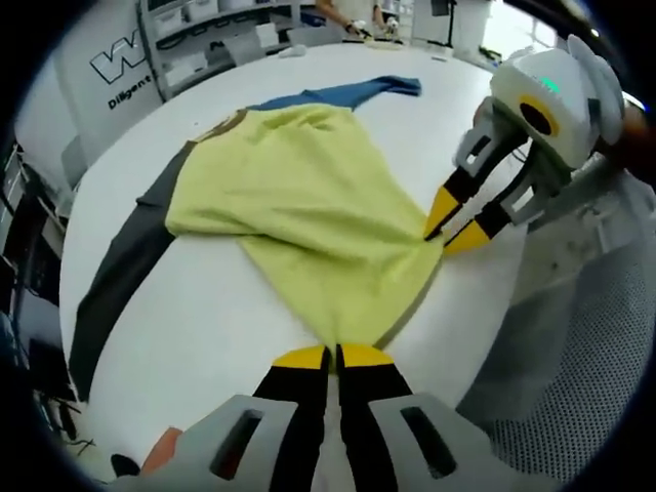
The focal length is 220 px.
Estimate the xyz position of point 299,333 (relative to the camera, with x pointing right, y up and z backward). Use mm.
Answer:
(-23, -63, -146)

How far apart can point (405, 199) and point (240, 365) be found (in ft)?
0.669

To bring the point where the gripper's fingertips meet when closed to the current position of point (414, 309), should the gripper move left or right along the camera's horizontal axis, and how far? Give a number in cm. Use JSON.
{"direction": "right", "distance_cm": 6.5}

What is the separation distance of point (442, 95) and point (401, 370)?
0.572 meters

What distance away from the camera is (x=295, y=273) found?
0.168 metres

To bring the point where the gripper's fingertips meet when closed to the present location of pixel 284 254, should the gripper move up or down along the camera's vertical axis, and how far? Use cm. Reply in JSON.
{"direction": "up", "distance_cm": 4.3}

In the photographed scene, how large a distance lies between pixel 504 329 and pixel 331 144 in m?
0.267

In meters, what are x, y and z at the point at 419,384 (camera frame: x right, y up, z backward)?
(0.062, -0.099, -0.123)

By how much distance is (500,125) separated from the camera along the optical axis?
0.106 m

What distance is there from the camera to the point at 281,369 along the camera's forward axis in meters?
0.078

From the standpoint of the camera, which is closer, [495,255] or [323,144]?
[495,255]

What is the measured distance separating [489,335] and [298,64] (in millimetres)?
885

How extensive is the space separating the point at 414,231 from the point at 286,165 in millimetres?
156

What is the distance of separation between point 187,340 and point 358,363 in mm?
148

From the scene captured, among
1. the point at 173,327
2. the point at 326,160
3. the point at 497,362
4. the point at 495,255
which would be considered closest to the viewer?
the point at 497,362

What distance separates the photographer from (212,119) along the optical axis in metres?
0.350

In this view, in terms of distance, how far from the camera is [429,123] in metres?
0.302

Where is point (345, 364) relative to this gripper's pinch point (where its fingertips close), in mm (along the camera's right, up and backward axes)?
(8, 0, 42)

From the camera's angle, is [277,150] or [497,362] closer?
[497,362]

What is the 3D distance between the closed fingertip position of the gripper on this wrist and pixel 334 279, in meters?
0.048

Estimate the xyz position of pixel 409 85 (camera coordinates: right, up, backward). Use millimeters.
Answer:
(177, 368, -380)

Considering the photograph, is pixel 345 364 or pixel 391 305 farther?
pixel 391 305

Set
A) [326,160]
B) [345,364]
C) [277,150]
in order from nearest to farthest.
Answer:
[345,364]
[326,160]
[277,150]

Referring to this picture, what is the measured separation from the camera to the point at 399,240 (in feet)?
0.582

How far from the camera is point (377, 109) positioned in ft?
1.058

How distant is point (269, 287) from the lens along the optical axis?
165 mm

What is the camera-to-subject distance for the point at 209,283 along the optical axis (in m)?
0.167
